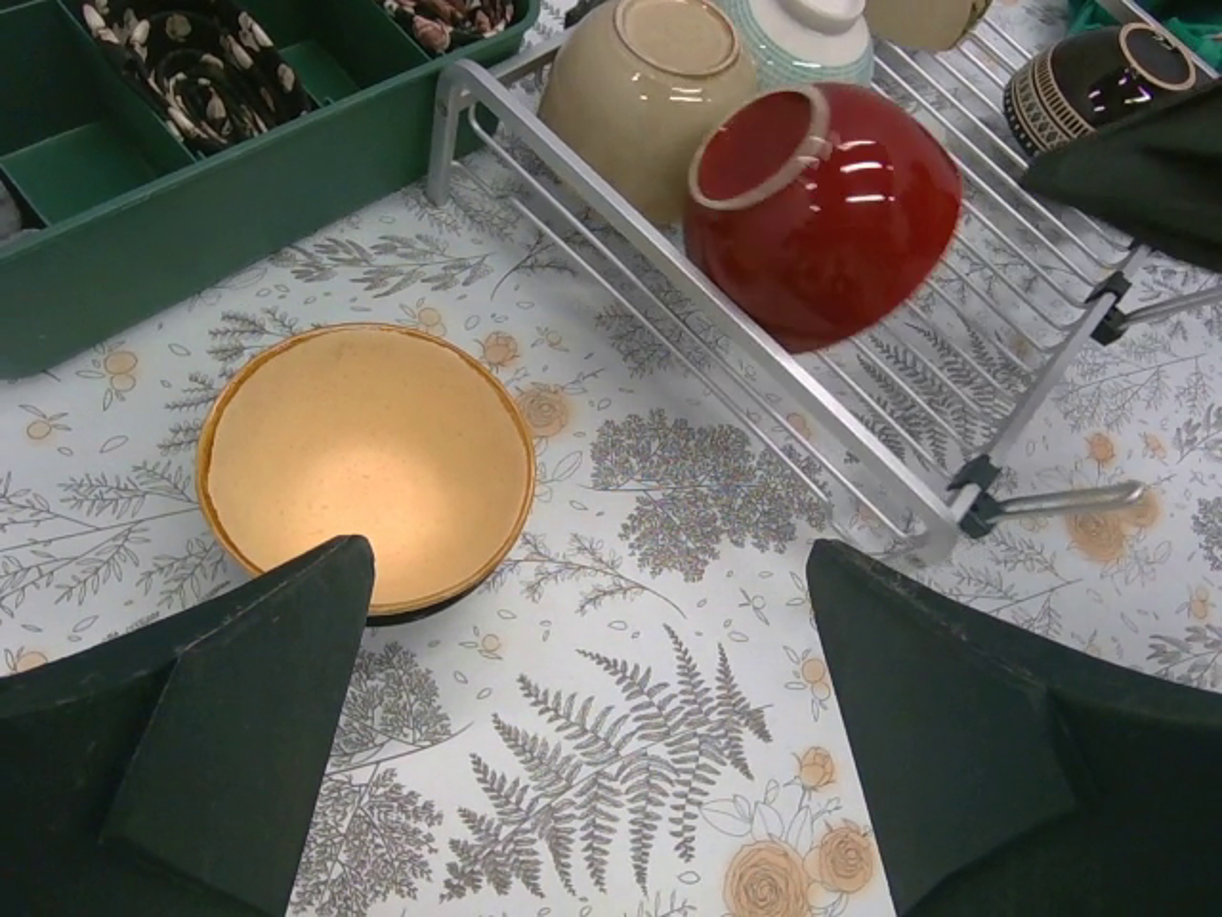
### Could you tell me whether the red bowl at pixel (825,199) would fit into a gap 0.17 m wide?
Yes

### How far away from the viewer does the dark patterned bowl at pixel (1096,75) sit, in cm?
It's 43.7 cm away.

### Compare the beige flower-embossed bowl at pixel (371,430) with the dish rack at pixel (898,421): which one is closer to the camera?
That's the beige flower-embossed bowl.

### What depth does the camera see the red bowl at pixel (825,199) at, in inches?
10.8 in.

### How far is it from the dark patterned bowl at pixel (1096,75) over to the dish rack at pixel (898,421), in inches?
approx 9.4 in

